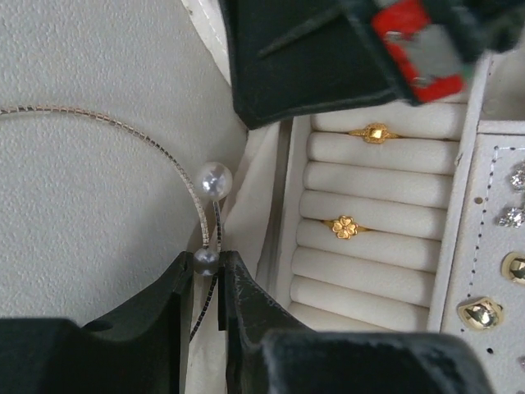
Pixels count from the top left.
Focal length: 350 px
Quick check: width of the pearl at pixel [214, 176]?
0.6 inches
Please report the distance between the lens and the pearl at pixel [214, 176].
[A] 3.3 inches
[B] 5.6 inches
B
